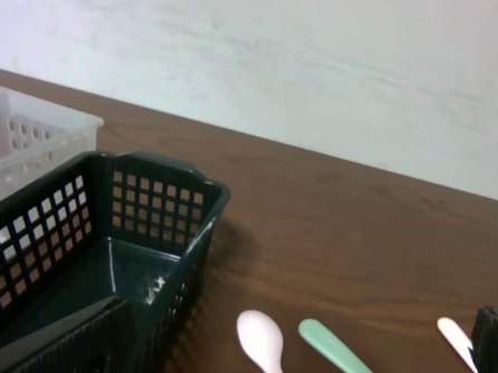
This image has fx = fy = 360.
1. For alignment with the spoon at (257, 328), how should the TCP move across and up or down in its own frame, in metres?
left 0.036 m / down 0.145 m
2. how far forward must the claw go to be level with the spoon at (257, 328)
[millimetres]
~149 mm
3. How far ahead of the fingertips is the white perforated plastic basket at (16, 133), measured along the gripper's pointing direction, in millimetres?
~278 mm
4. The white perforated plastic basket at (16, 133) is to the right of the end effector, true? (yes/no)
no
